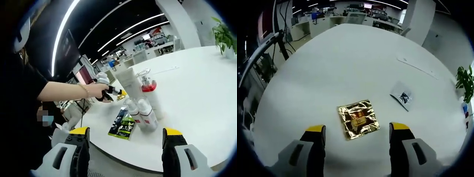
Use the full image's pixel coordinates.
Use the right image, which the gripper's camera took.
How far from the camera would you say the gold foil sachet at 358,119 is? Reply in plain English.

From the viewpoint of this photo, the gold foil sachet at 358,119 is 13.3 cm away.

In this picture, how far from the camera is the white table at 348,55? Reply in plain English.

The camera depth at the white table at 348,55 is 23.9 cm.

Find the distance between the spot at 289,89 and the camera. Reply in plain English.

The image puts the spot at 289,89 at a depth of 15.1 cm.

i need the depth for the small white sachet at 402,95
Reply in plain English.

The distance between the lens and the small white sachet at 402,95 is 16.8 cm.

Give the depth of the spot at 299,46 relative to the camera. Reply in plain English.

Looking through the camera, the spot at 299,46 is about 170.1 cm away.

